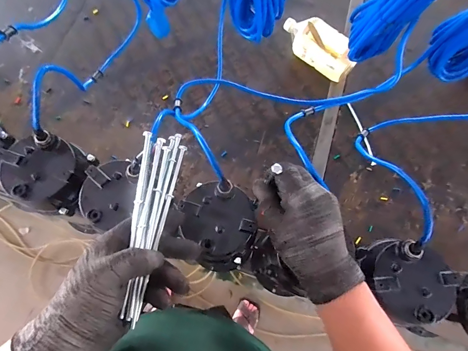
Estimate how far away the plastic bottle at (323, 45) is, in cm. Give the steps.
Edge pixels: (285, 21), (352, 68)
Actual size: about 21.3 cm
Apparent size = sqrt((352 - 285)^2 + (68 - 21)^2) = 82 px
Focal length: about 300 px
Depth = focal length * actual size / apparent size = 300 * 21.3 / 82 = 77.9 cm
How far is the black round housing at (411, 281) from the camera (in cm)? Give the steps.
Edge pixels: (355, 250), (461, 321)
Actual size: about 18.4 cm
Apparent size = sqrt((461 - 355)^2 + (321 - 250)^2) = 128 px
Depth = focal length * actual size / apparent size = 300 * 18.4 / 128 = 43.1 cm
